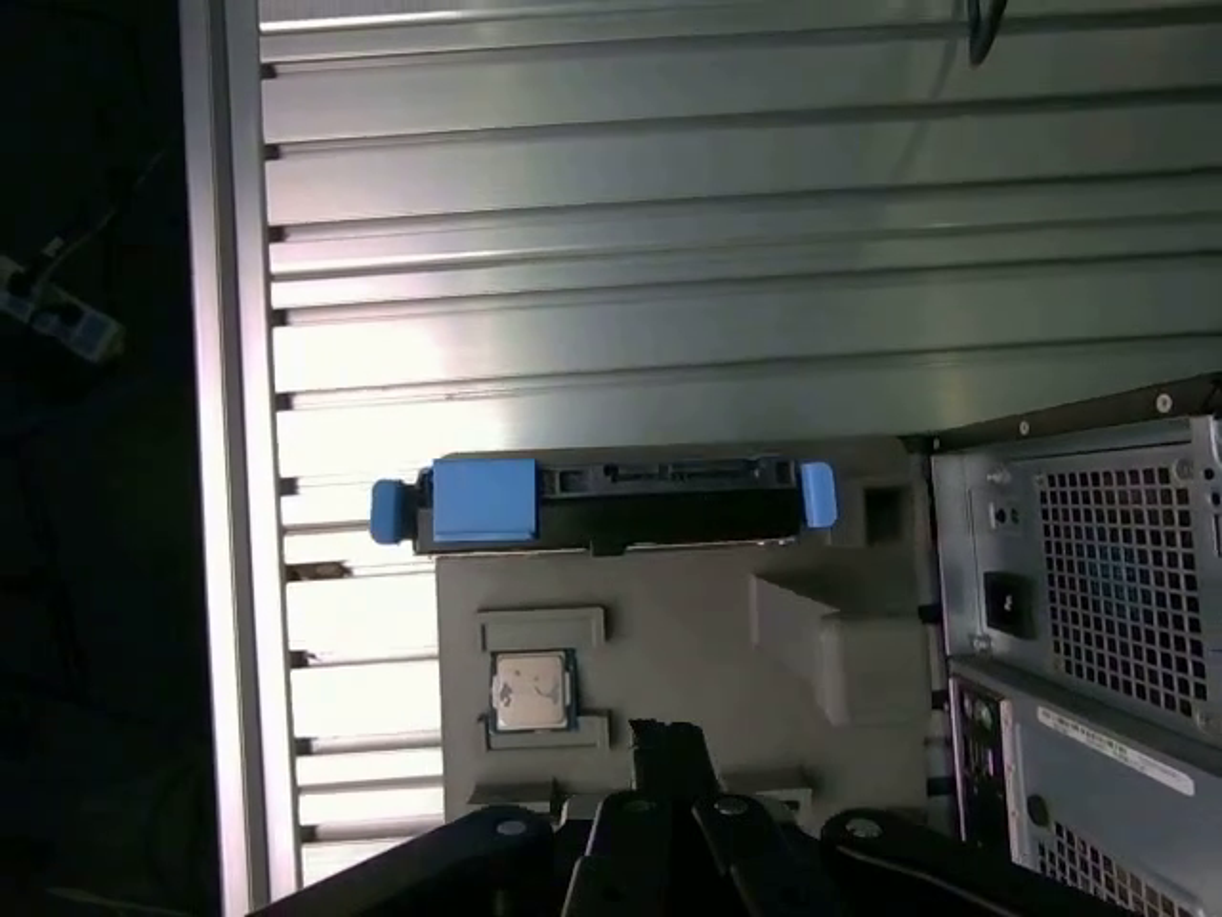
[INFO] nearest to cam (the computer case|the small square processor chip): The computer case.
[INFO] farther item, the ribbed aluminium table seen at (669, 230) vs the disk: The ribbed aluminium table.
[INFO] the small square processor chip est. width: 36 mm.
